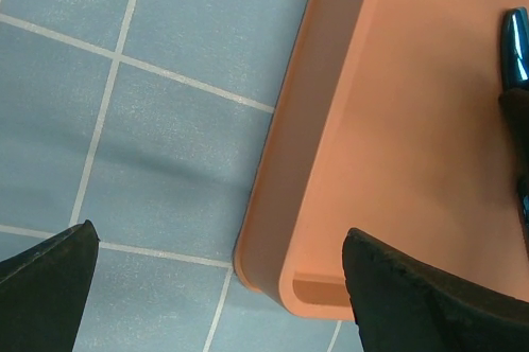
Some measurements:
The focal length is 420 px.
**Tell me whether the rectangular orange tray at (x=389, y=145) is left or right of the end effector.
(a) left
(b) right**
(b) right

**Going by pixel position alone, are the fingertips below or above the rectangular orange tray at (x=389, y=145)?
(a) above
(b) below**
(b) below

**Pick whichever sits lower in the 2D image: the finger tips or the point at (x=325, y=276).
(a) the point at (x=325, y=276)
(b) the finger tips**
(a) the point at (x=325, y=276)

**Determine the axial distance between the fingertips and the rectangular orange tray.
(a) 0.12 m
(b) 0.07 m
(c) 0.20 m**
(b) 0.07 m

